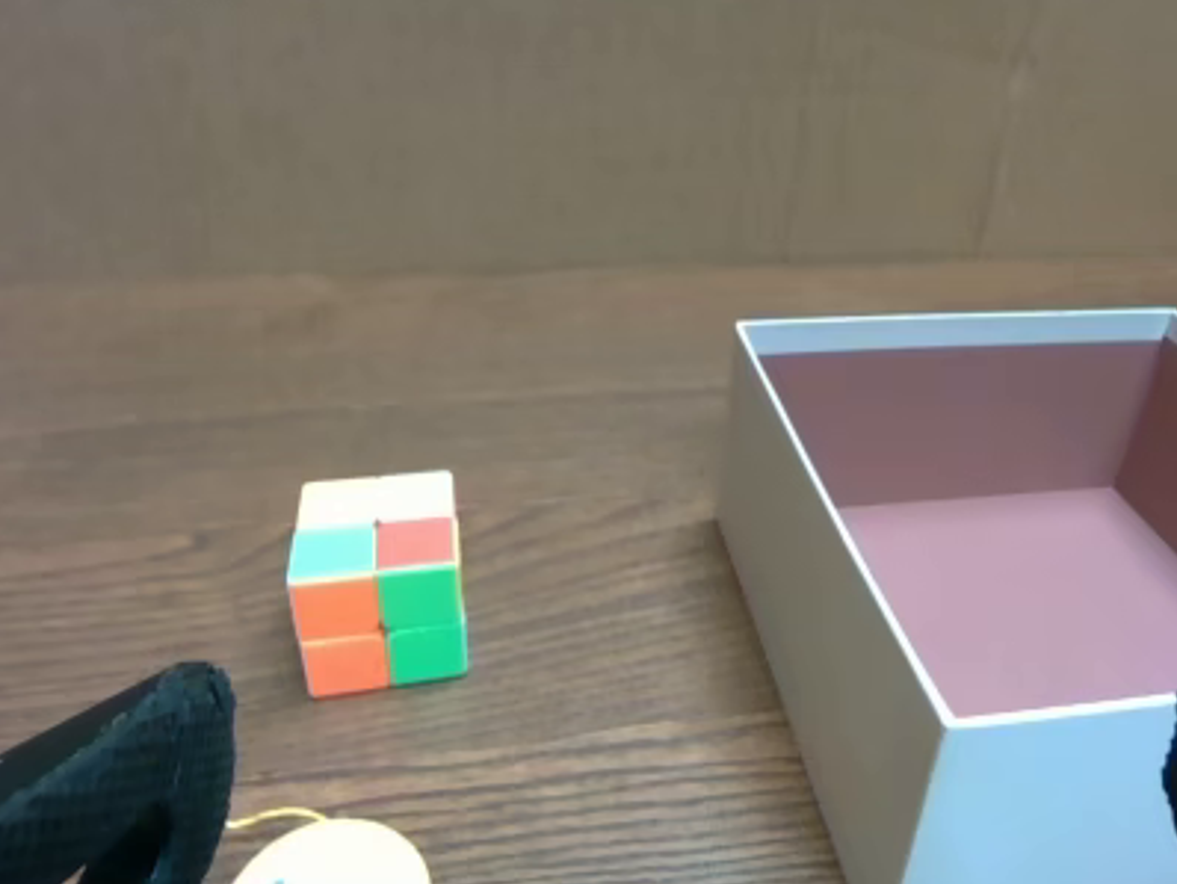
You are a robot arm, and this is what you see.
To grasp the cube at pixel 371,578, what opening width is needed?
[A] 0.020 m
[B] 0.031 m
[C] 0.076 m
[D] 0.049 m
[D]
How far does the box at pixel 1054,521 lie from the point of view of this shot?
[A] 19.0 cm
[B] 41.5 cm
[B]
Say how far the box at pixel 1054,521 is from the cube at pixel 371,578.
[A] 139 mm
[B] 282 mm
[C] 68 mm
[B]
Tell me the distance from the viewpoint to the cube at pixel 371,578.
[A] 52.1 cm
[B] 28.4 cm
[B]
